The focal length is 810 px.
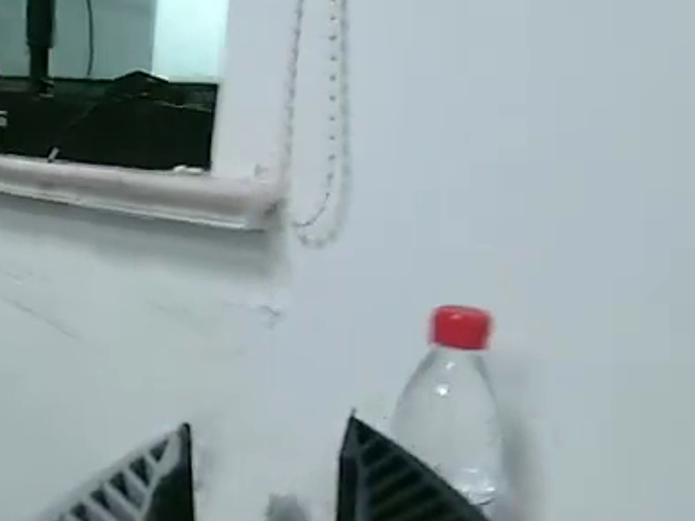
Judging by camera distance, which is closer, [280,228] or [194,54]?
[280,228]

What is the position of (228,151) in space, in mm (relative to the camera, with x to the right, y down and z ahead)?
(-87, -80, 590)

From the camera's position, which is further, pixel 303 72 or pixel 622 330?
pixel 303 72

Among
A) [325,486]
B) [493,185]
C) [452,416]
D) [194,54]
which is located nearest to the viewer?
[452,416]

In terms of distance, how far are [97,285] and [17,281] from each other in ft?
0.317

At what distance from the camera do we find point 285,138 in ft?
1.861

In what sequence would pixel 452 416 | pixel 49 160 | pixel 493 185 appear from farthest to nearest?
pixel 49 160, pixel 493 185, pixel 452 416

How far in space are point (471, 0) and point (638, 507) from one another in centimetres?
31.3

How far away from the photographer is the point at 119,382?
2.125 ft

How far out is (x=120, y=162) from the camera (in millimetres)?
642

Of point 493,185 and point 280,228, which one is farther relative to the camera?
point 280,228

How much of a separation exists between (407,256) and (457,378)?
0.115 m

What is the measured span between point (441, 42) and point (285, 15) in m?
0.115

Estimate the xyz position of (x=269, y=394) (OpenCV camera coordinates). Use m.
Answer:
(-0.057, 0.098, 0.584)

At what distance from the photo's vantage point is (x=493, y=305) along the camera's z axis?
509 mm

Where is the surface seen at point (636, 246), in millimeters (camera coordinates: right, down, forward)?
(160, -7, 471)

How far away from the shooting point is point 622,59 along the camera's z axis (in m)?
0.472

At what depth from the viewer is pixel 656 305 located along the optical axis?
468 millimetres

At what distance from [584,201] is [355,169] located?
0.147m

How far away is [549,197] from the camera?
491mm

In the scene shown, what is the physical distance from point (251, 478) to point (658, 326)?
301 mm

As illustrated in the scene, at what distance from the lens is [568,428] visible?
0.492m

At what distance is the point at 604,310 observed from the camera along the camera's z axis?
48.0 cm
